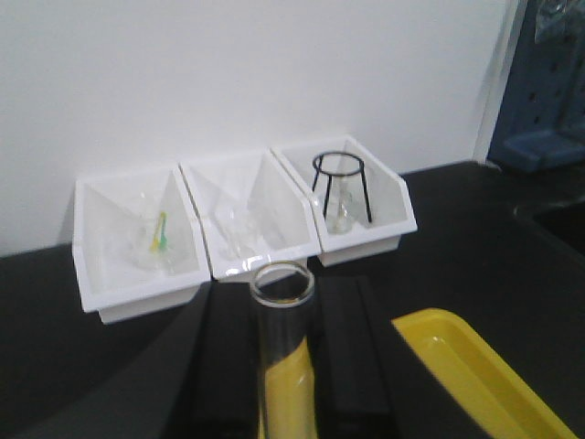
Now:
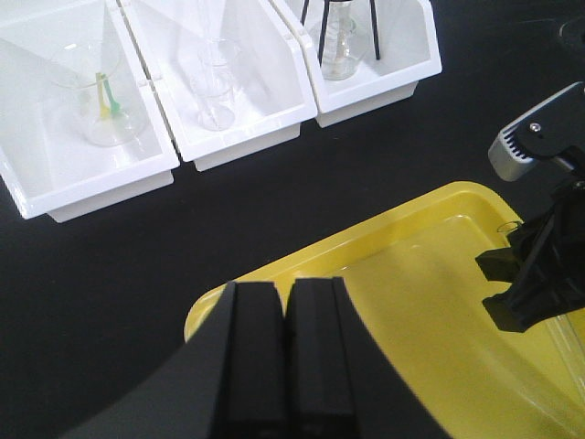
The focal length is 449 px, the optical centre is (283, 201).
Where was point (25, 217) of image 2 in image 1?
[84, 310]
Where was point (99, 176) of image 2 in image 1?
[148, 284]
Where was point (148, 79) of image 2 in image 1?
[197, 217]
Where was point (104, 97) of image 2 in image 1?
[158, 232]
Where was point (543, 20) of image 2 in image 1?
[500, 203]
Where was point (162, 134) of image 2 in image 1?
[201, 254]
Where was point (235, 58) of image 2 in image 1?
[259, 215]
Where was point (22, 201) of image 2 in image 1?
[87, 295]
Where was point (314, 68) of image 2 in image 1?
[320, 219]
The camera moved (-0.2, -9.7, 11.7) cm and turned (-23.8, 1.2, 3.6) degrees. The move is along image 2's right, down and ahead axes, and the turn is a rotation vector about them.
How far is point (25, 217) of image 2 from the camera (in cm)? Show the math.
In image 1: (84, 310)
Lens distortion: small
Corrected for the turn = (84, 310) rotated by (23.8, -1.2, -3.6) degrees = (78, 133)
Parallax in y = 133 - 217 = -84 px
Pixels from centre = 133 - 201 = -68 px
Depth = (focal length * move down - pixels from centre * move ahead) / parallax = (449 * (-9.7) - (-68) * 11.7) / (-84) = (-4355.3 - (-795.6)) / (-84) = -3559.7 / (-84) = 42.4 cm
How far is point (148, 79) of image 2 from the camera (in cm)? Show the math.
In image 1: (197, 217)
Lens distortion: small
Corrected for the turn = (197, 217) rotated by (23.8, -1.2, -3.6) degrees = (175, 28)
Parallax in y = 28 - 79 = -51 px
Pixels from centre = 28 - 201 = -173 px
Depth = (focal length * move down - pixels from centre * move ahead) / parallax = (449 * (-9.7) - (-173) * 11.7) / (-51) = (-4355.3 - (-2024.1)) / (-51) = -2331.2 / (-51) = 45.7 cm
